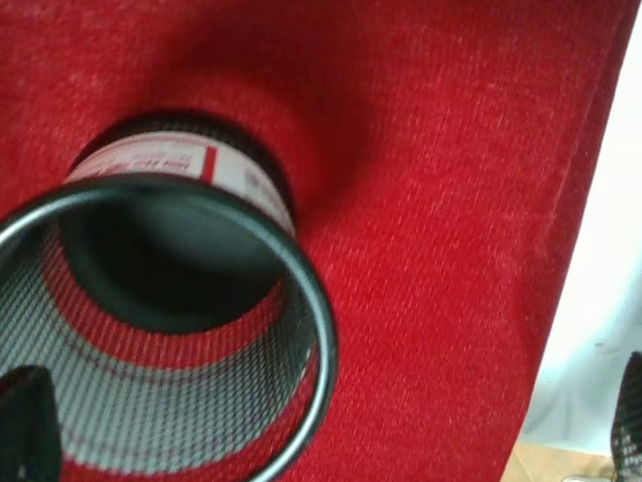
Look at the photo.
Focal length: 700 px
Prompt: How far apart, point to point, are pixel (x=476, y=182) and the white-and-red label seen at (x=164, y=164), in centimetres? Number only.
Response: 13.3

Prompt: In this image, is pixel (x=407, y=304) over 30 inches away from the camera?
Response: No

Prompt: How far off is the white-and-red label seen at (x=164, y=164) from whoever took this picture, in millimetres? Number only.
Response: 169

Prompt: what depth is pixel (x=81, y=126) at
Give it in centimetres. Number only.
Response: 23.9

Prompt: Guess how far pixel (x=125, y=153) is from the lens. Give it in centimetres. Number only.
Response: 18.2

